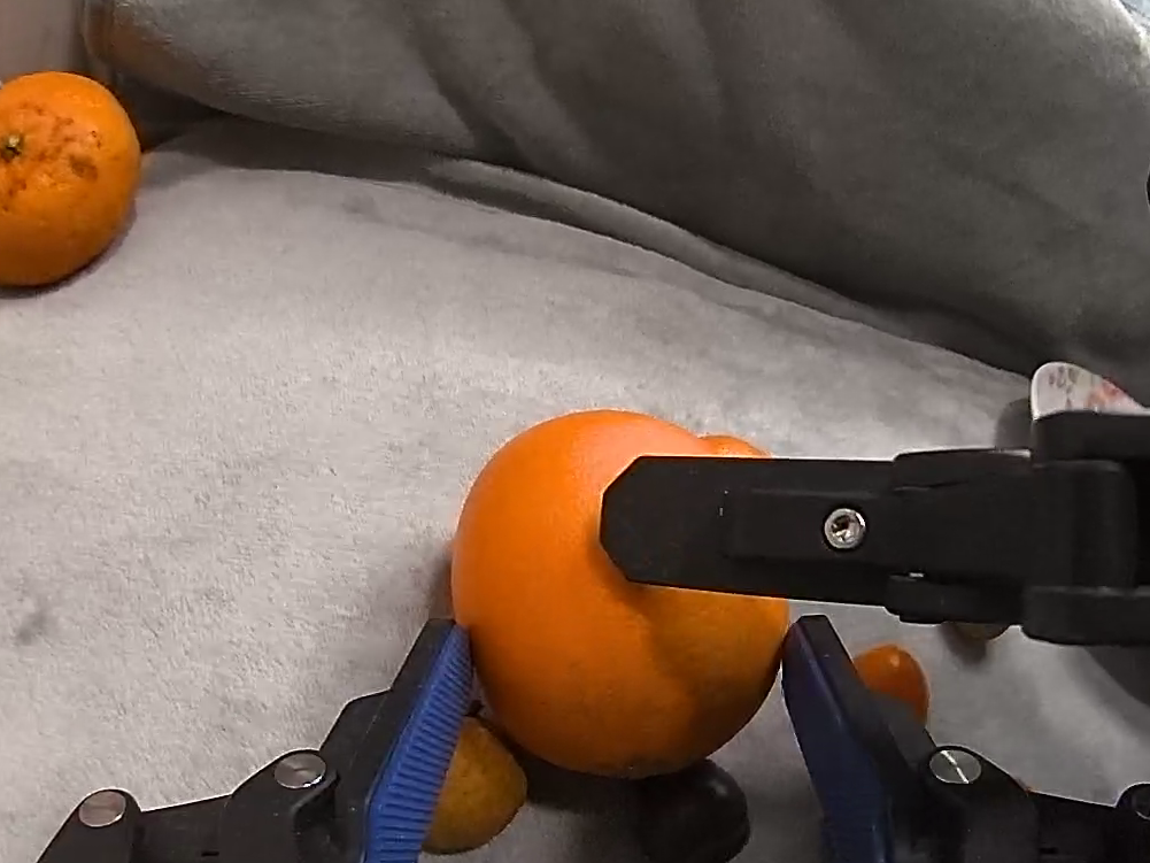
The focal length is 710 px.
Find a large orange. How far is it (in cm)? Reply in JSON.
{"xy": [600, 672], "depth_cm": 10.5}
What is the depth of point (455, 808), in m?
0.109
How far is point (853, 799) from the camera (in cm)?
7.8
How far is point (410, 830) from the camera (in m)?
0.079
